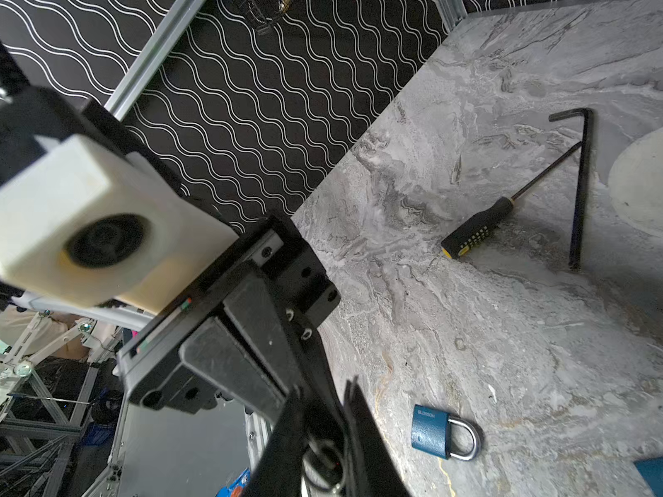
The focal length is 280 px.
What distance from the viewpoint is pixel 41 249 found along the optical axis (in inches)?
2.40

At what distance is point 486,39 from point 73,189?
679 mm

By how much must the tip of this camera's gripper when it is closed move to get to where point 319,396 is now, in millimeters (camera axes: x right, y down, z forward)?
(-1, 2, 6)

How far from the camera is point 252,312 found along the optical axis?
113 mm

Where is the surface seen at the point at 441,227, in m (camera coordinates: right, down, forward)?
(0.155, -0.028, 0.396)

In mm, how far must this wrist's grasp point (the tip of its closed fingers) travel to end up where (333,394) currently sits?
34

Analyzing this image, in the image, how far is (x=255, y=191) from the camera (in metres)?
0.687

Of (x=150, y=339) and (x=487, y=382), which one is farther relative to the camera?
(x=487, y=382)

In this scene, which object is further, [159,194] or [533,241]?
[533,241]

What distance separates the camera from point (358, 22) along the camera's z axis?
0.592 metres

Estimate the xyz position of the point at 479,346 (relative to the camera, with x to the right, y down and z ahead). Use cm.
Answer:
(15.6, 9.6, 30.0)

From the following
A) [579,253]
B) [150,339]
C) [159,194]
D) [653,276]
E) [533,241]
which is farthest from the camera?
[533,241]

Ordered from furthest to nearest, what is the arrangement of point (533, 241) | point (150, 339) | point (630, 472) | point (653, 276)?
point (533, 241) → point (653, 276) → point (630, 472) → point (150, 339)

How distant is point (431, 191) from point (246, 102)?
16.63 inches

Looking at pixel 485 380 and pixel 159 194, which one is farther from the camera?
pixel 485 380

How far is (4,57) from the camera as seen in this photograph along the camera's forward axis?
0.079m

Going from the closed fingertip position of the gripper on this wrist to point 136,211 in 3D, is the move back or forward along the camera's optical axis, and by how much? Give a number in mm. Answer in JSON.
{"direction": "back", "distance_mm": 23}

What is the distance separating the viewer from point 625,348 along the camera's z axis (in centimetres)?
23.3

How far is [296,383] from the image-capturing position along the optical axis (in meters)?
0.101

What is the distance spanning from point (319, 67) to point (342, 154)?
19.7cm

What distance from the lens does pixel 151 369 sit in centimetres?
11.2

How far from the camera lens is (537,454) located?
0.238 metres

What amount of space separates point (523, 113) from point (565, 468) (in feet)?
1.273

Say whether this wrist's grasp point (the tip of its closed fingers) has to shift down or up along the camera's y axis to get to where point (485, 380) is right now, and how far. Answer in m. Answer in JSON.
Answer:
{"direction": "down", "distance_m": 0.075}

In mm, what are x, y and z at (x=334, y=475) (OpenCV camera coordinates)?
(1, 68, 90)

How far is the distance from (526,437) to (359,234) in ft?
1.087
